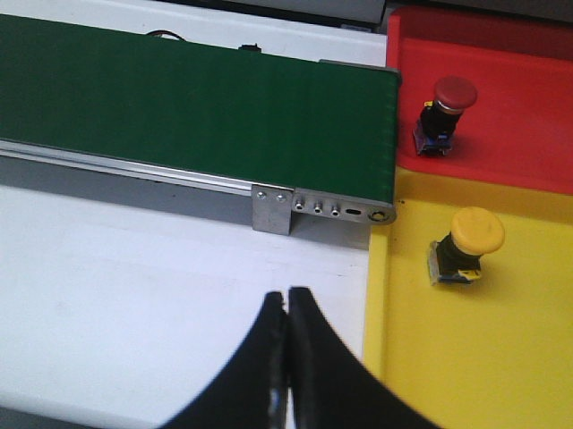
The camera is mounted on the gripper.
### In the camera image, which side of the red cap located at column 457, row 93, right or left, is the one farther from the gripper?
Right

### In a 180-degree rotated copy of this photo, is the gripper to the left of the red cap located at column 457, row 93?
No

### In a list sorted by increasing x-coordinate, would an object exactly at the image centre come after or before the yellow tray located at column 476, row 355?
Before

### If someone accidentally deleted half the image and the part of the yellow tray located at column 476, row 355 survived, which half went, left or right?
Left

